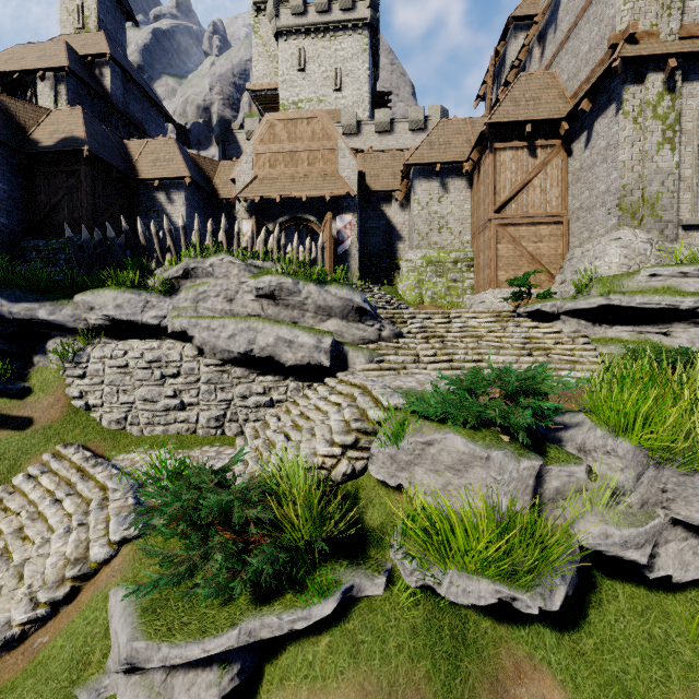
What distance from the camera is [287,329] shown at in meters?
9.80

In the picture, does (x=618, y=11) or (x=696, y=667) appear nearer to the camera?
(x=696, y=667)

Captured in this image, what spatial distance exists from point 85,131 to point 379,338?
17260mm

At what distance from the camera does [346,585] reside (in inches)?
158

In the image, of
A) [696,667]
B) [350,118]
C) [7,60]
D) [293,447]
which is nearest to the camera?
[696,667]

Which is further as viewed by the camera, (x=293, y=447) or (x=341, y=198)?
(x=341, y=198)

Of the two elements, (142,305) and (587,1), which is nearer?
(142,305)

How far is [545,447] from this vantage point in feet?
14.5

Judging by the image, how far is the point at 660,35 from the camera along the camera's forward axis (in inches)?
432

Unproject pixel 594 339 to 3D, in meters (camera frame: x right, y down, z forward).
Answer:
(7.54, -0.32, 10.74)

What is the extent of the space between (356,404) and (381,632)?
3987mm

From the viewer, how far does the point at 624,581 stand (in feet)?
15.3

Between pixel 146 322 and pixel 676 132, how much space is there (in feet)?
56.1

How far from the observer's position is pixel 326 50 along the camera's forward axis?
3716 cm

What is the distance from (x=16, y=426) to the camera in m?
9.41

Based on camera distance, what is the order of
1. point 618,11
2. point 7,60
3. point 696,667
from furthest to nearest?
1. point 7,60
2. point 618,11
3. point 696,667

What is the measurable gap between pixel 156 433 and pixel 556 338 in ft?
40.6

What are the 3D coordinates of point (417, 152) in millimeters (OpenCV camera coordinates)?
(3409, -9845, 17453)

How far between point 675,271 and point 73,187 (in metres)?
23.1

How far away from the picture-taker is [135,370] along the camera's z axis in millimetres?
10000

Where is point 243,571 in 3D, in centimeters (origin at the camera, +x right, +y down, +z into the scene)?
(-113, 235, 369)

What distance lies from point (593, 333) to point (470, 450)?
9315 millimetres

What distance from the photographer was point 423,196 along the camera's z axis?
17562 millimetres
